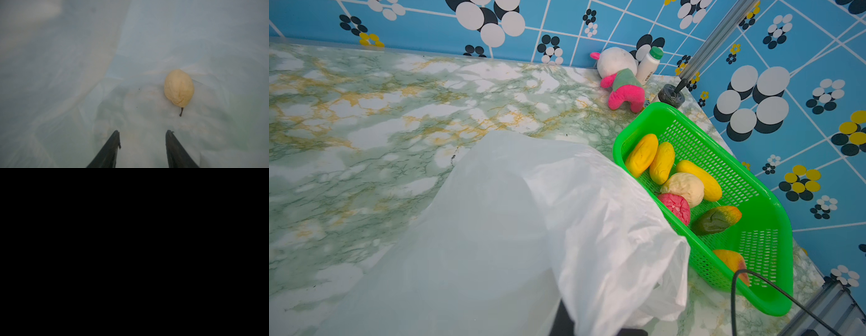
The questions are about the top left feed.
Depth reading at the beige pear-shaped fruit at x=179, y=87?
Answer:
It's 21.7 cm away.
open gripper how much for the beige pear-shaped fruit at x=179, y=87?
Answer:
My estimate is 6.7 cm.
